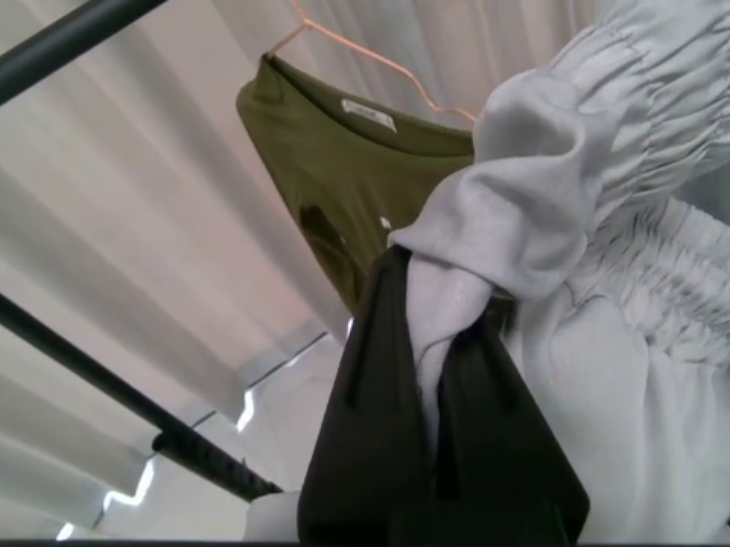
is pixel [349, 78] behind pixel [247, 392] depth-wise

Nope

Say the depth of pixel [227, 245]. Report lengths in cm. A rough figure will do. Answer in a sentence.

Pixel [227, 245] is at a depth of 128 cm.

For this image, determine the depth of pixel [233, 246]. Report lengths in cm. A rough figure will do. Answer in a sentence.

Seen from the camera, pixel [233, 246] lies at a depth of 129 cm.

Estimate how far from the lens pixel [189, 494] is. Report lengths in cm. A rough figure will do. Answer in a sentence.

From where the picture was taken, pixel [189, 494] is about 143 cm away.

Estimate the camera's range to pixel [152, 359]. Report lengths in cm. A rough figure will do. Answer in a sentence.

From the lens, pixel [152, 359] is about 129 cm away.

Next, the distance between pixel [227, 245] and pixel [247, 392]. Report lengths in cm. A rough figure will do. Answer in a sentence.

Between pixel [227, 245] and pixel [247, 392], the distance is 54 cm.

